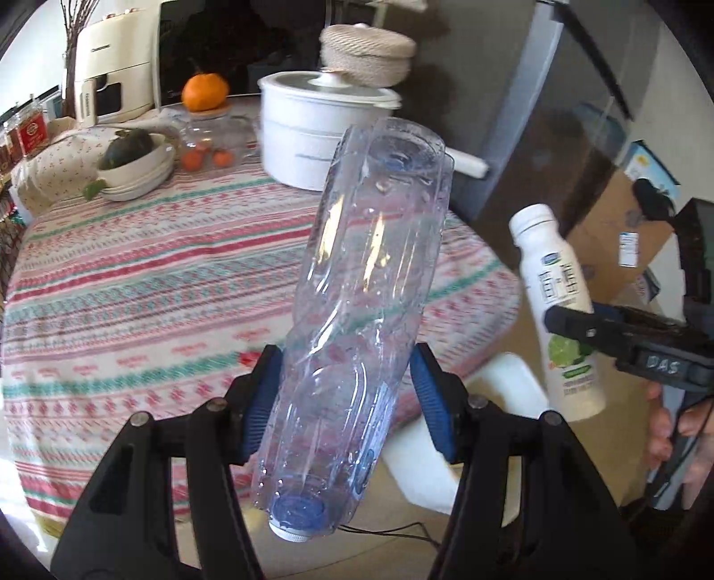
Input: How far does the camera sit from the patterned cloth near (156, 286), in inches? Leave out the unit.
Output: 11.0
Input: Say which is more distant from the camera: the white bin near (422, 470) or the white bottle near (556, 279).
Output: white bin
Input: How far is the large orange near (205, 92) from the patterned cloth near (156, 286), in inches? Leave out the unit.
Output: 12.5
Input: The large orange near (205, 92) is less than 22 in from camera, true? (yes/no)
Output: yes
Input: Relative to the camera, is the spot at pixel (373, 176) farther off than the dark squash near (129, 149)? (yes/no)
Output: no
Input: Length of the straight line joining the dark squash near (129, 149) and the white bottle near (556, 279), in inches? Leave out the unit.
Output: 23.2
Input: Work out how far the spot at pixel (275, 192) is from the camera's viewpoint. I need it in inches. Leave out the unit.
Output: 17.0
